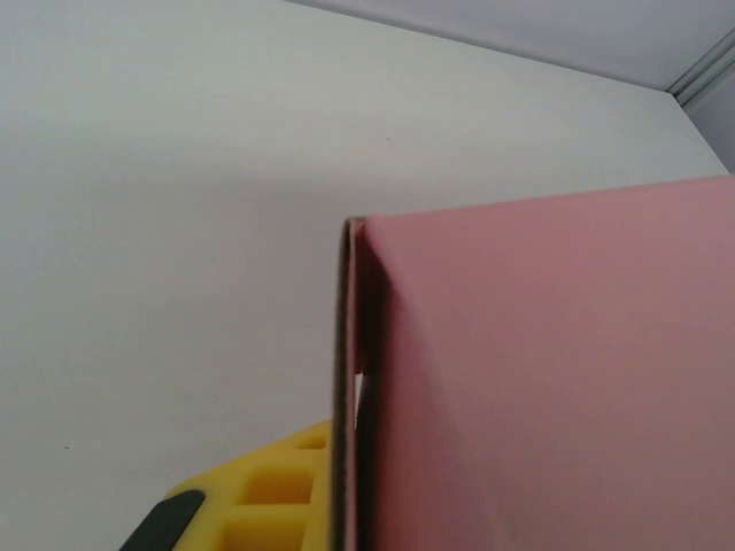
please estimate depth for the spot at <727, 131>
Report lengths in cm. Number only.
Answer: 66
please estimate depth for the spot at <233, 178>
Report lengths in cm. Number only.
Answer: 30
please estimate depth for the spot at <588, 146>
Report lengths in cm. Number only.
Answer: 49
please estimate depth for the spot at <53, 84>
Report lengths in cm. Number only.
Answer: 28
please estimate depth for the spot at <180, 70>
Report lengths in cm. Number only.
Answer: 33
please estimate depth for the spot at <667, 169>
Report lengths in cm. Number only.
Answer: 54
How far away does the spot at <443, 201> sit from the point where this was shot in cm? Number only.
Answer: 36
